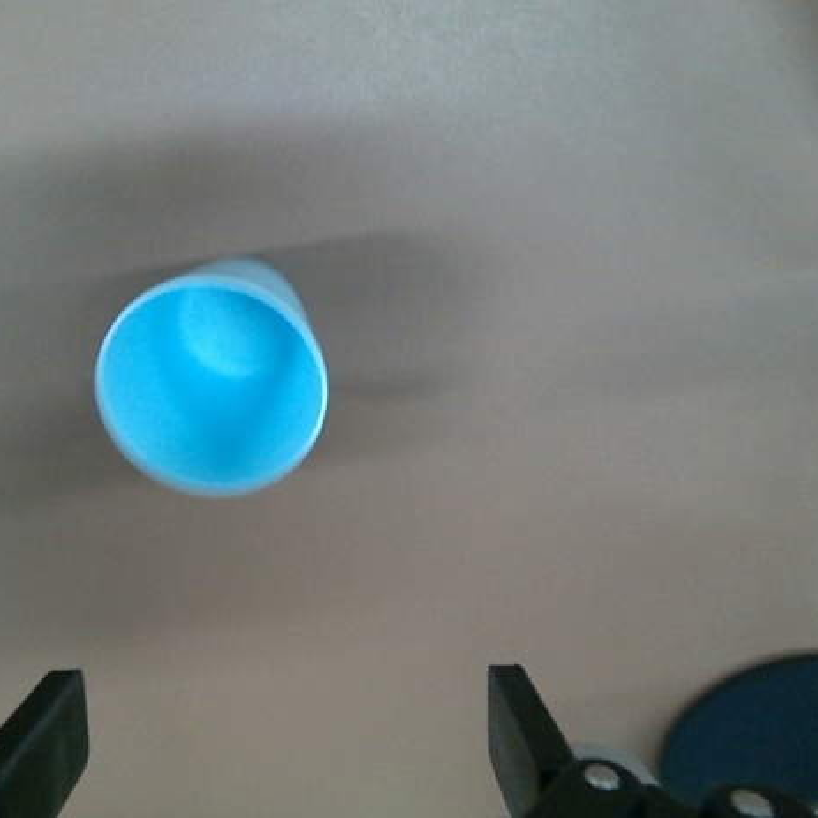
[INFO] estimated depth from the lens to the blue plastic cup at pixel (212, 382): 30 centimetres
